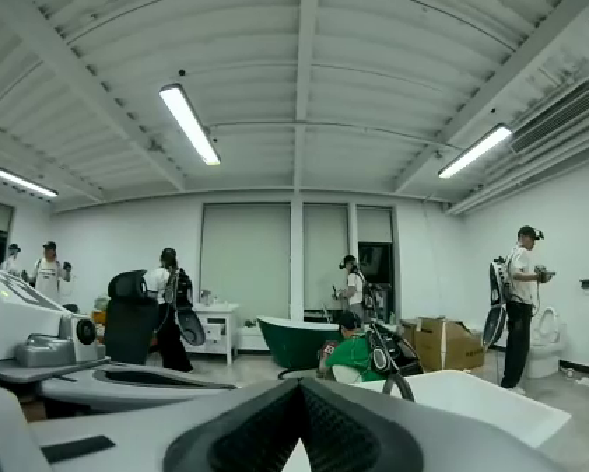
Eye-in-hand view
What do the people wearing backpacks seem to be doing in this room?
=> Working with handheld devices, perhaps recording data
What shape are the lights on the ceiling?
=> They are long, narrow rectangles.
Which one is closer to the lens, the spot at (220, 207) or the tub @ (481, 406), in this image?
=> the tub @ (481, 406)
depth of the spot at (455, 192)
No need to be exact.
=> 360 cm
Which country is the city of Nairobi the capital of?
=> Nairobi is the capital of Kenya.
Which one is deeper in the image, the spot at (343, 156) or the spot at (343, 121)?
=> the spot at (343, 156)
Is the spot at (280, 193) or is the spot at (232, 147) the farther one from the camera?
=> the spot at (280, 193)
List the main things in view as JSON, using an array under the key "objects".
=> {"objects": ["people wearing backpacks and caps", "bathtubs", "cardboard box", "toilet", "office chair", "white table", "ceiling lights", "window blinds"]}
